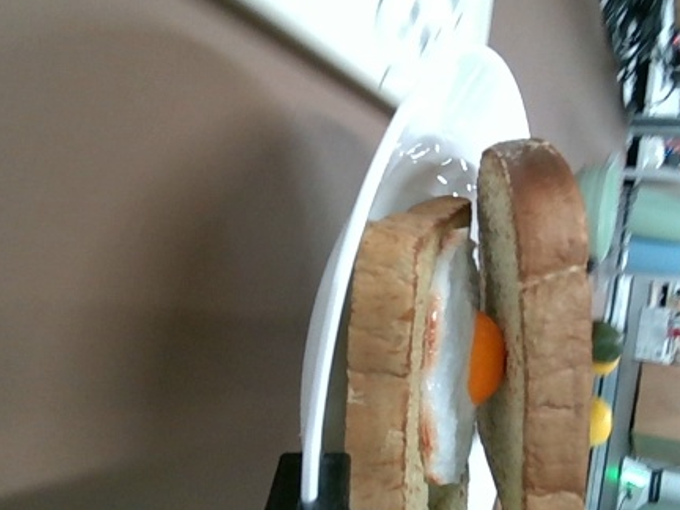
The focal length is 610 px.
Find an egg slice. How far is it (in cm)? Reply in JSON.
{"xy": [446, 405], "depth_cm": 18.6}
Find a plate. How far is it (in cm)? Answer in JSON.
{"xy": [463, 109], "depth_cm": 22.4}
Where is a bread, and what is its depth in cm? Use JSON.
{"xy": [532, 227], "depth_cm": 16.9}
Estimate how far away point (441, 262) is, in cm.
18.1
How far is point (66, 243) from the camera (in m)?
0.169
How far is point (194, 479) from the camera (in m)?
0.222
